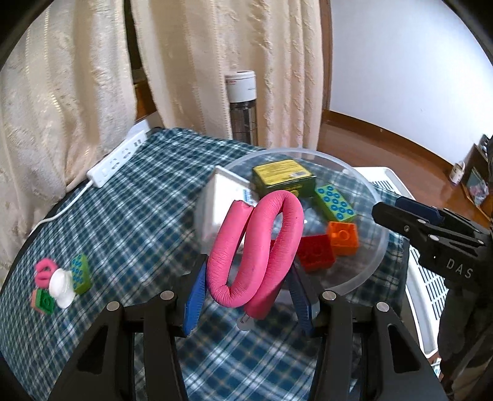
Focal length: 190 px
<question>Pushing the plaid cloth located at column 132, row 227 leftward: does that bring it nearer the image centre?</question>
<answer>no</answer>
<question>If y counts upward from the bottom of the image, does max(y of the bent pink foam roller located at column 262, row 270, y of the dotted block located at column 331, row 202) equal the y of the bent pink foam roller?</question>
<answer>no</answer>
